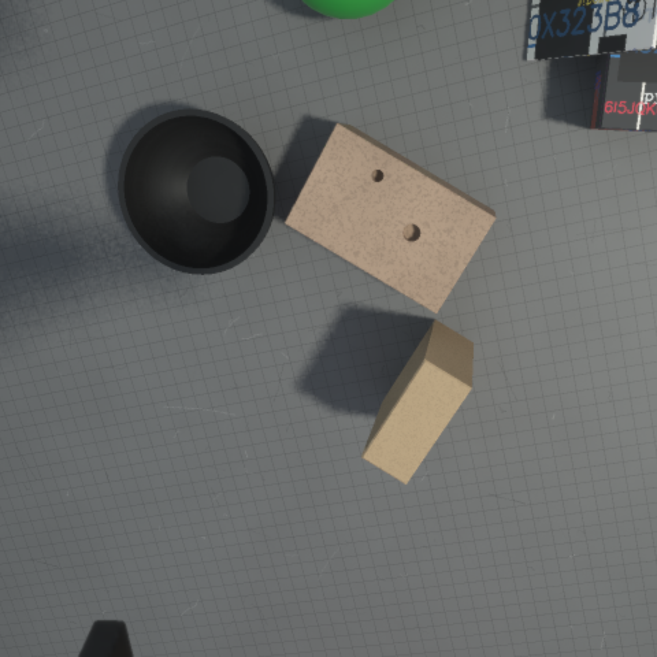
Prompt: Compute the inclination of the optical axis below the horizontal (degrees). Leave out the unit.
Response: 71

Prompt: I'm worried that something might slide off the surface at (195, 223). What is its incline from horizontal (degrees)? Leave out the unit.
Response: 44

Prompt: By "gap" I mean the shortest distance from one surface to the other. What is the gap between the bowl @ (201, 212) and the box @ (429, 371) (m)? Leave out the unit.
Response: 0.10

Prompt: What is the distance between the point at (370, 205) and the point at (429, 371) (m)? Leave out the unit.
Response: 0.09

